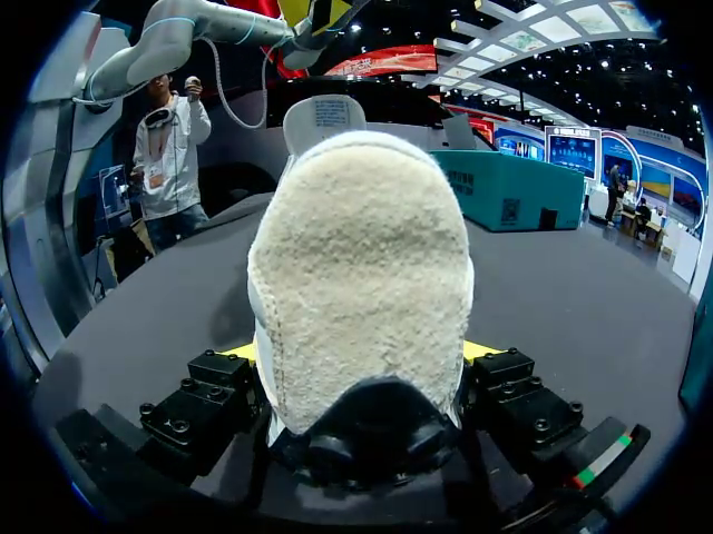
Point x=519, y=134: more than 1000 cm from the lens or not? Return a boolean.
False
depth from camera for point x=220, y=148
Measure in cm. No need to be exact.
Around 213 cm.
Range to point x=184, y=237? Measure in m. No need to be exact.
Around 0.40 m.
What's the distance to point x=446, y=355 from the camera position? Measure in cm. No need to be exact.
Around 6 cm.
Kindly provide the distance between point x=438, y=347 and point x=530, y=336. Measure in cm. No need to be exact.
Around 14 cm.
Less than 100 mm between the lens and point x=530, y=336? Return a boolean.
False
